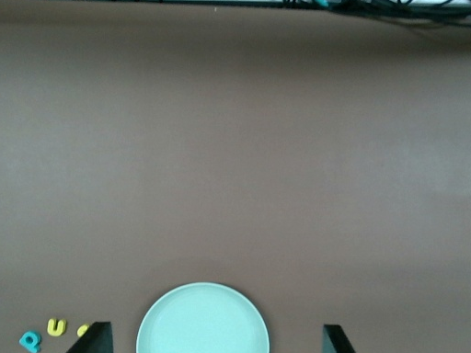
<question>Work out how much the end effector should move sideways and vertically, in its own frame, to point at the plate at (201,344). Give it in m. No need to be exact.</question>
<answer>0.05 m left, 0.20 m down</answer>
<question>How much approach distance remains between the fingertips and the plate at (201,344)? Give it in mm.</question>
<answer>About 364 mm</answer>
